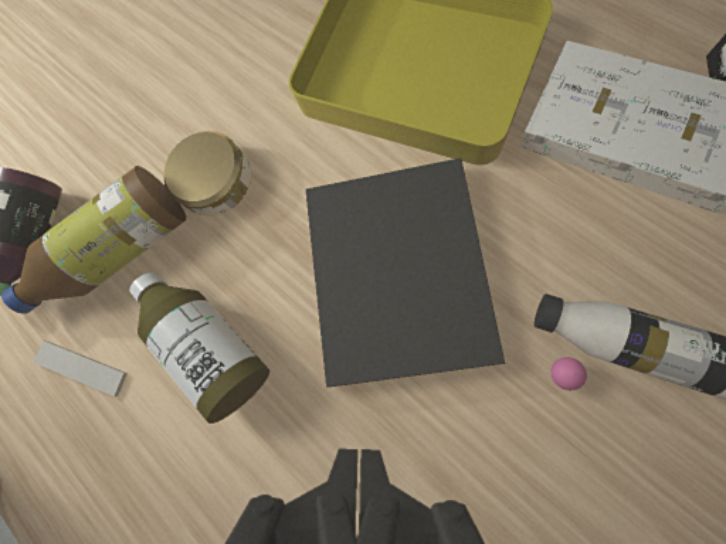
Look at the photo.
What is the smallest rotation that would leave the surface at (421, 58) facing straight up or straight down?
0 deg
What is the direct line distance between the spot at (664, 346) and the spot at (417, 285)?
7 inches
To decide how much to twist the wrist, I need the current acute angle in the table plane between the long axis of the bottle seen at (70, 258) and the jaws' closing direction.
37 deg
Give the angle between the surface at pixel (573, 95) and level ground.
0 deg
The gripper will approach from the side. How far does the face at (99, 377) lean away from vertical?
90 deg
